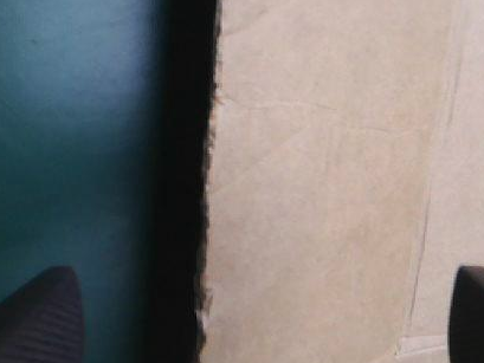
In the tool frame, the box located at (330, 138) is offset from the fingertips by 2.0 centimeters right, 1.1 centimeters up and 7.6 centimeters forward.
